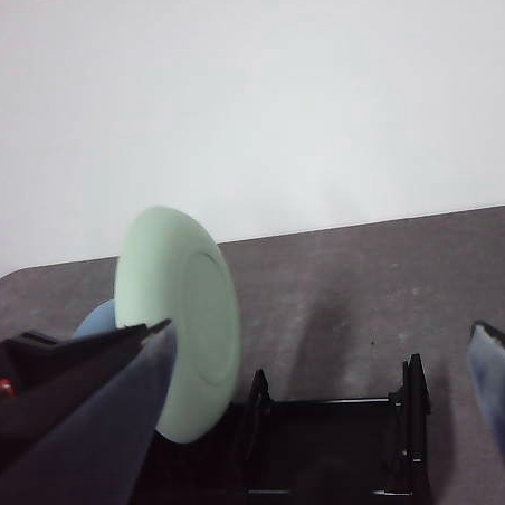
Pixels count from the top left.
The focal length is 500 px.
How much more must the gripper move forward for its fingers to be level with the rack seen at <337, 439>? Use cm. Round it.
approx. 30 centimetres
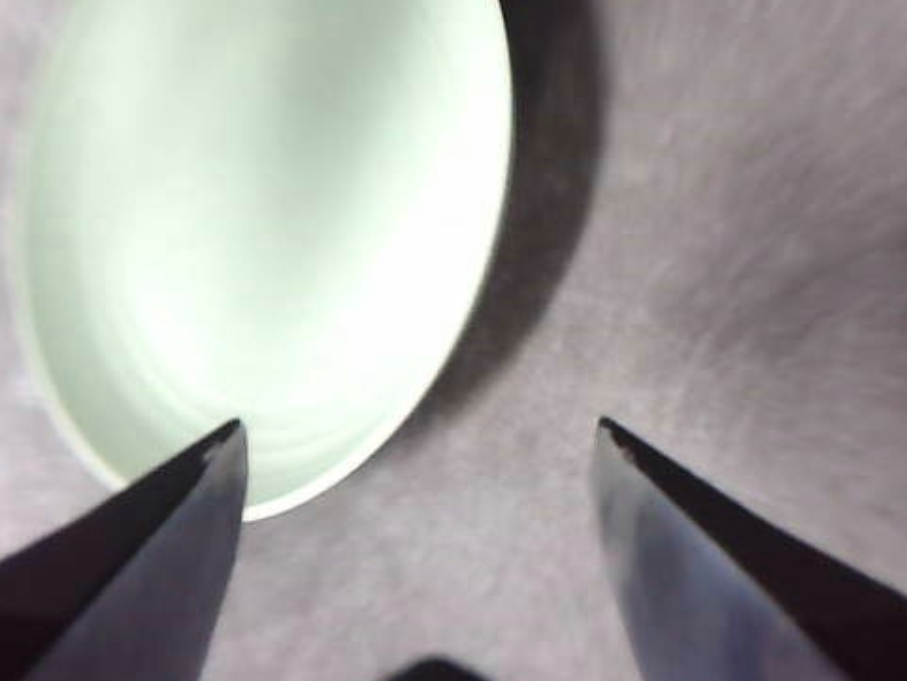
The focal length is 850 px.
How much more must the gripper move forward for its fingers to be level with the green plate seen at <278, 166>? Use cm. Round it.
approx. 15 centimetres
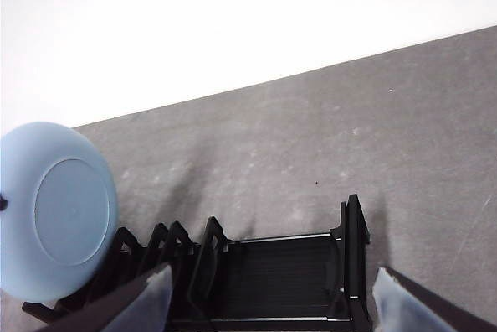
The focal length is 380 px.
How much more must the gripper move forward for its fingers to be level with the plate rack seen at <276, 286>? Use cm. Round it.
approx. 26 centimetres
